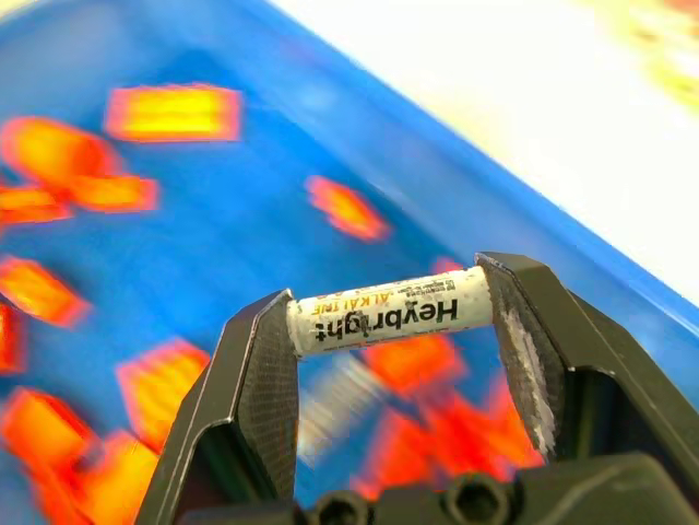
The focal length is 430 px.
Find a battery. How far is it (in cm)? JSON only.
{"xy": [450, 301], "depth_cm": 9.4}
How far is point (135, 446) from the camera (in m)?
0.16
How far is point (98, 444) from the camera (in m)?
0.16
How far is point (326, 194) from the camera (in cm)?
21.0
